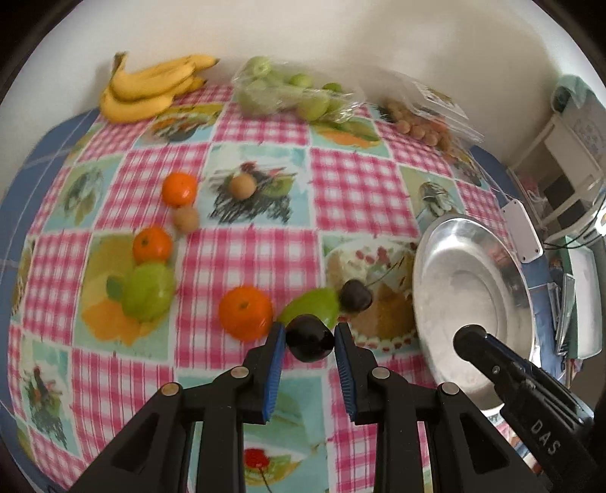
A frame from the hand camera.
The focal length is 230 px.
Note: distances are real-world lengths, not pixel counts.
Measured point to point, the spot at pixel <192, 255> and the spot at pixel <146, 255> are 4 cm apart.
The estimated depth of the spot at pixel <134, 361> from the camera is 14 cm.
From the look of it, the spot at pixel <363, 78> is 33 cm from the camera.
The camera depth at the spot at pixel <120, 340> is 14 cm.
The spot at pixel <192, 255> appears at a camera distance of 19 cm.
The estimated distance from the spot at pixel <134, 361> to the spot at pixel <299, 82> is 42 cm.
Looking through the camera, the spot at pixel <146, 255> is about 15 cm away.
